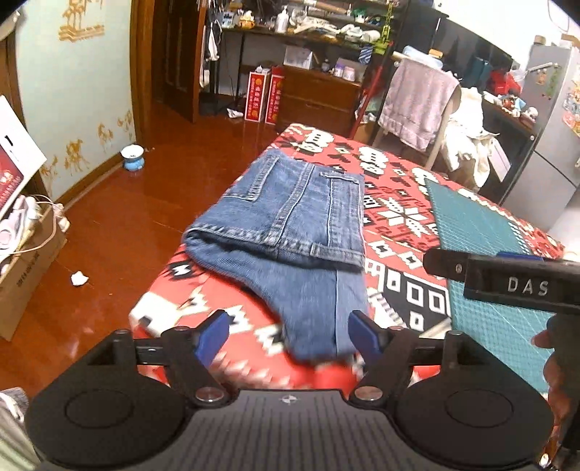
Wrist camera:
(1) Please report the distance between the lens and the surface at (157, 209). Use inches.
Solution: I'd estimate 41.8 in.
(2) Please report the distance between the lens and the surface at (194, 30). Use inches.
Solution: I'd estimate 47.7 in.
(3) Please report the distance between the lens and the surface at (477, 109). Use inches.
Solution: I'd estimate 36.7 in.
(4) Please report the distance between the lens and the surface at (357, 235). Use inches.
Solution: I'd estimate 12.0 in.
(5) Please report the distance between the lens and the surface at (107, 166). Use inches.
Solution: I'd estimate 45.9 in.
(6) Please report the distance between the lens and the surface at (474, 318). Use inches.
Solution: I'd estimate 11.4 in.
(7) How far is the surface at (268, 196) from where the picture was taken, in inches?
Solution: Looks like 12.8 in.
